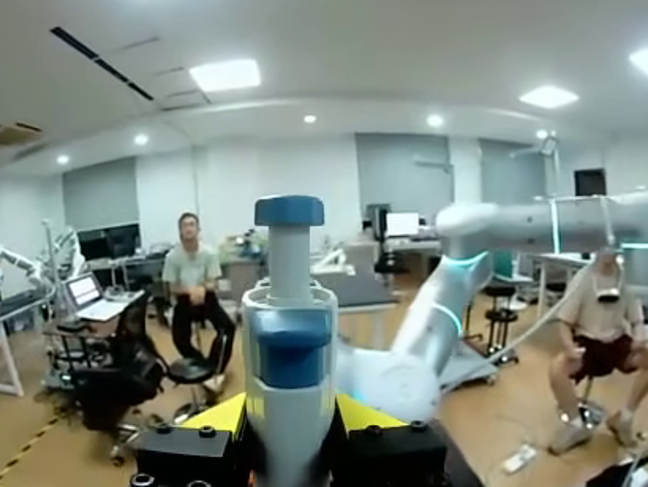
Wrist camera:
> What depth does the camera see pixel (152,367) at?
around 1.552 m
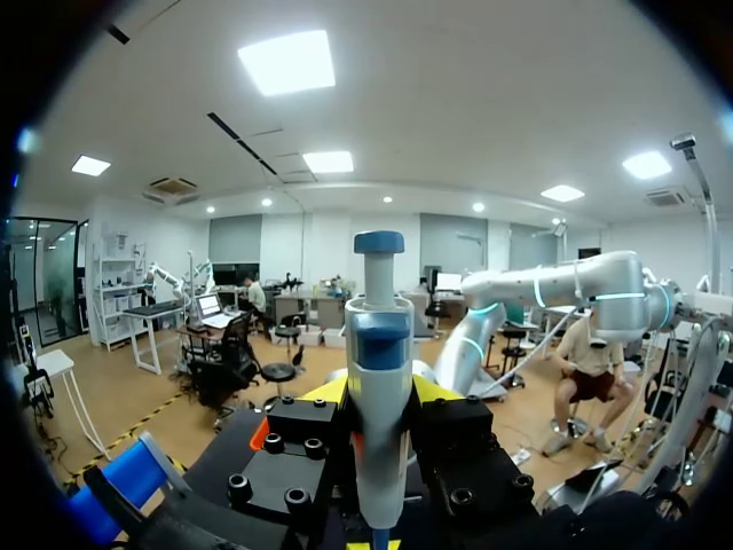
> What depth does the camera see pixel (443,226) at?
around 5.391 m
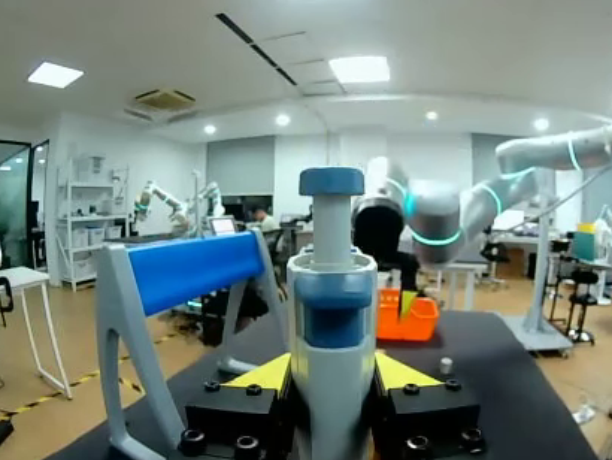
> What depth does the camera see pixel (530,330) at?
around 2.078 m
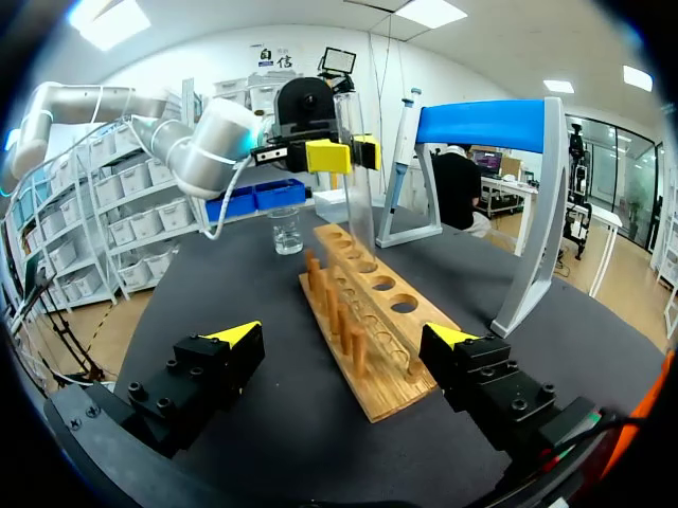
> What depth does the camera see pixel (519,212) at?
around 2.981 m
